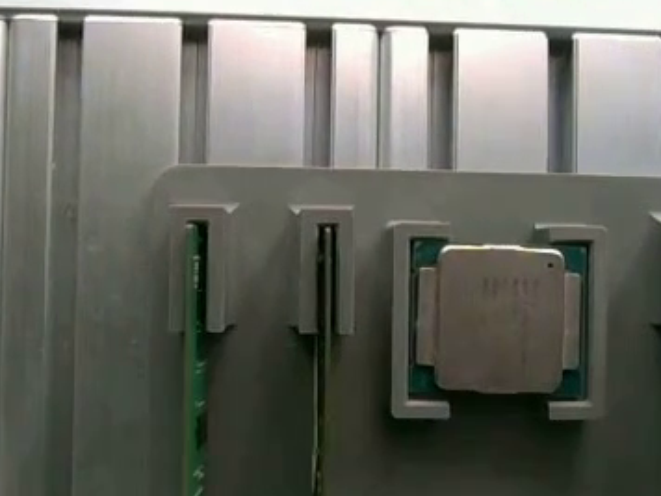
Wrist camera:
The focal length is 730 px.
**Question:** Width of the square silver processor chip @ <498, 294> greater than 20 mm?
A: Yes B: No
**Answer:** A

